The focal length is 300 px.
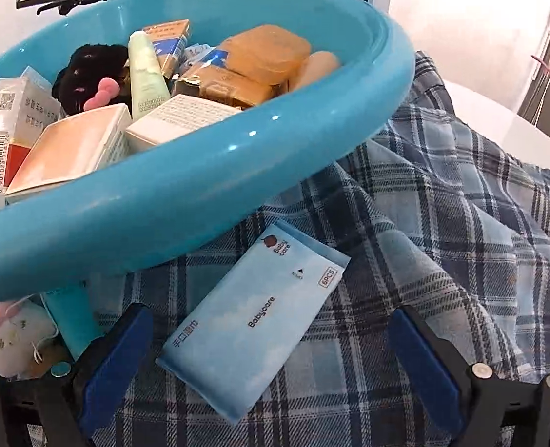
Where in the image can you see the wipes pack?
[254, 321]

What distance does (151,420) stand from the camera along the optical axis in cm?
10.0

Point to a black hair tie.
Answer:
(90, 77)

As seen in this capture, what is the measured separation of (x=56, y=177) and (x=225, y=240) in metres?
0.09

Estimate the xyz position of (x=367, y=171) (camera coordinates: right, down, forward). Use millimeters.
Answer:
(53, -30, 166)

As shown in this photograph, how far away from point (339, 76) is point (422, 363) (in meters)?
0.09

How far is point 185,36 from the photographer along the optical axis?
0.23m

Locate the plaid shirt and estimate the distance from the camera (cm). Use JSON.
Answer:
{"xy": [466, 262], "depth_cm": 12.8}

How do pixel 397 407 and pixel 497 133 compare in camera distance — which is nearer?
pixel 397 407

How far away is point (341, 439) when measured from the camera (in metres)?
0.10

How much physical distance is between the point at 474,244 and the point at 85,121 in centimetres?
20.8

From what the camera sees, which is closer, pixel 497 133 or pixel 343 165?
pixel 343 165

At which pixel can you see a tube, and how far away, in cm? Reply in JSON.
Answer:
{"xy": [147, 77], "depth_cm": 18.3}

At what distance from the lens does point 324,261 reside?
135 mm

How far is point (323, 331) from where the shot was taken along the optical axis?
12.8cm

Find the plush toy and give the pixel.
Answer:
(17, 336)

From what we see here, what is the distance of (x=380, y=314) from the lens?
12.4cm

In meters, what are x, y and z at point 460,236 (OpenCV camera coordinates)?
(0.093, 0.007, 0.131)

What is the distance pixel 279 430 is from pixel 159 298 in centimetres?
8.3

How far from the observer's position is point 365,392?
11.0 cm

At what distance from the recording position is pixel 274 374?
0.11 m

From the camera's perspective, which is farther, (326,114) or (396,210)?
(396,210)
